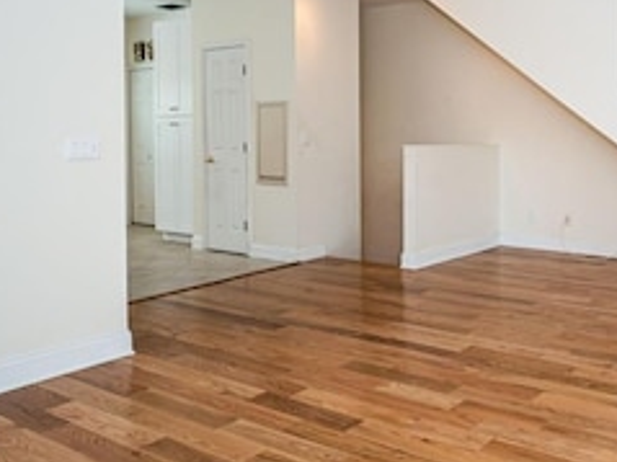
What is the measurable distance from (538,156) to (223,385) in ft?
14.6

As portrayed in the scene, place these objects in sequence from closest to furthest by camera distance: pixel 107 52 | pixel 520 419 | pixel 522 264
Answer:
pixel 520 419, pixel 107 52, pixel 522 264

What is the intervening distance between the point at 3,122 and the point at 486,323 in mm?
2942

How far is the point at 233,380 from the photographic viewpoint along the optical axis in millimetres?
3706

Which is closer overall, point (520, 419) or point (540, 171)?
point (520, 419)

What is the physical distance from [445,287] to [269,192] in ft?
7.56

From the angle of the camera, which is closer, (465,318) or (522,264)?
(465,318)

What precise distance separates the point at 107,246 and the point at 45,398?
864 millimetres

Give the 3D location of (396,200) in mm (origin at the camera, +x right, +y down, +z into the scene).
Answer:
(1175, -408, 8296)

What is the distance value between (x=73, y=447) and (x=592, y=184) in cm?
505

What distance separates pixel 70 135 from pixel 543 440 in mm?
2938

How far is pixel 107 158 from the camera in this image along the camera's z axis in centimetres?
413

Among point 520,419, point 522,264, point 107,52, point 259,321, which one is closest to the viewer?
point 520,419

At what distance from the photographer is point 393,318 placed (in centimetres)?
457

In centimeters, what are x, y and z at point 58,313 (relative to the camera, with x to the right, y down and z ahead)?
(-124, 41, 408)

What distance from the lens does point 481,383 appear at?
3302mm

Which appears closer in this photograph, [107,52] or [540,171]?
[107,52]

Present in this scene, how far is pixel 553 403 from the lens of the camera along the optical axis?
2948mm

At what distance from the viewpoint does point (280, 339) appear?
4335 millimetres

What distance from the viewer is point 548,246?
21.8 feet

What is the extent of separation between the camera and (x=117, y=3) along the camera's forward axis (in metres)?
4.06

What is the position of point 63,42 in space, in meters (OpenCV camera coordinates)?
(-1.22, -1.03, 3.90)

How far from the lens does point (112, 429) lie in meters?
3.27
